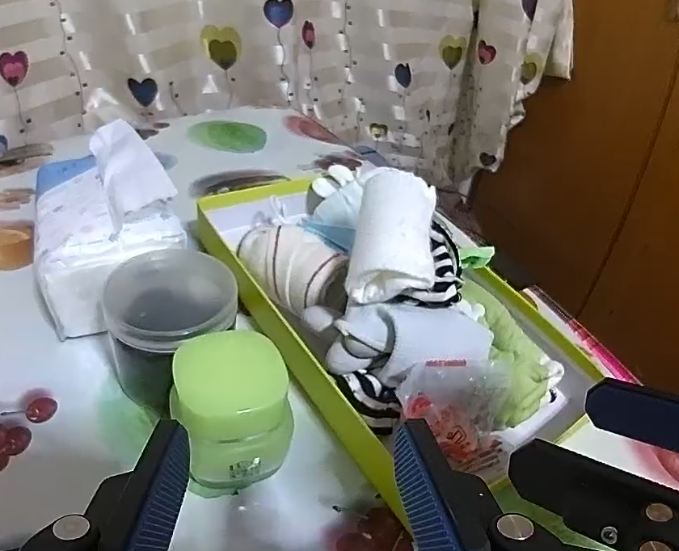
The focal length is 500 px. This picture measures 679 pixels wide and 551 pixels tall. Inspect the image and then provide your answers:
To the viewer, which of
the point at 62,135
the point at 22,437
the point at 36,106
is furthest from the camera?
the point at 62,135

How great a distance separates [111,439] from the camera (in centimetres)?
22.5

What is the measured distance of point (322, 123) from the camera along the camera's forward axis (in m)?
0.868

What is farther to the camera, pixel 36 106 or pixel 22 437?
pixel 36 106

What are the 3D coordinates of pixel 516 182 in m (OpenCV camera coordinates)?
(0.413, -0.215, 1.093)

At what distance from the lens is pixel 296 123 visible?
586 mm

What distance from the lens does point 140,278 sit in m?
0.238

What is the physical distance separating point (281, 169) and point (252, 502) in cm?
34.8

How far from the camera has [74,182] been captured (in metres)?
0.292

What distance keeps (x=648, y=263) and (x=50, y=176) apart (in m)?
1.000

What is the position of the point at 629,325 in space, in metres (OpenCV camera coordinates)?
(0.622, 0.097, 0.934)

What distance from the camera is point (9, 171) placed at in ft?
1.421

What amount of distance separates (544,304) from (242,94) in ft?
1.875

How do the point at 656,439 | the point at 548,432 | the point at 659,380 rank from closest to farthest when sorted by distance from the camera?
1. the point at 656,439
2. the point at 548,432
3. the point at 659,380

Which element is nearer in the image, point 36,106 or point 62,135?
point 36,106

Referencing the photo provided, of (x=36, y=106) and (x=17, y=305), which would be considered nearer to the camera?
(x=17, y=305)

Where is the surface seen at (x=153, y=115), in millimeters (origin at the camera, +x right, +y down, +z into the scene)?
(-267, -238, 666)

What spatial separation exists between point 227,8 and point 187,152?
0.298 m

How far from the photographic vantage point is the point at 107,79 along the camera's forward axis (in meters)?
0.619

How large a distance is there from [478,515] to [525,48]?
996 millimetres

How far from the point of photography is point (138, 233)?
261mm

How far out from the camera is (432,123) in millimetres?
999

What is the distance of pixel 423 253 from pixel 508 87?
825mm
